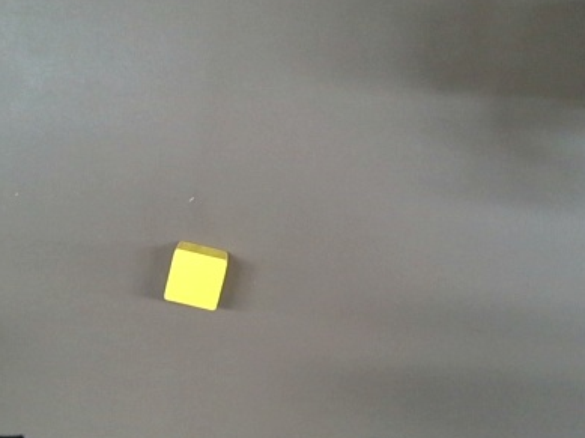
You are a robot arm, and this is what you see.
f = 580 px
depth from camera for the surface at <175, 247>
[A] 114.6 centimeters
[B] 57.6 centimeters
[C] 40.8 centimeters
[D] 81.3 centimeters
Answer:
B
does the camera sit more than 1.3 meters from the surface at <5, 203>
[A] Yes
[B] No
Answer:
B
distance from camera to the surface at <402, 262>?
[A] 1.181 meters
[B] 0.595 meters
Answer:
B
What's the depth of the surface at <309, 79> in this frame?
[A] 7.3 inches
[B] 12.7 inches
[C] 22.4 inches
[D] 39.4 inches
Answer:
C
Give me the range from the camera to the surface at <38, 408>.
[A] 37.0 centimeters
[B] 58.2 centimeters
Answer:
B
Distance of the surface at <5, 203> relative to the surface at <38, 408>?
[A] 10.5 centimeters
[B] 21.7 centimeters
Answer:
B
